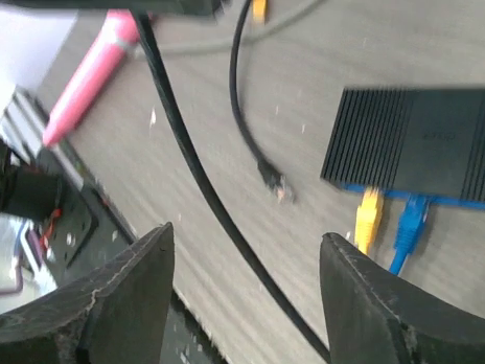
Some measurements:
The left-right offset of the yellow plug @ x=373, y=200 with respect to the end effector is 7.7cm right.
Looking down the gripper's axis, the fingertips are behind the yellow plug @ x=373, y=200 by 8.7cm.
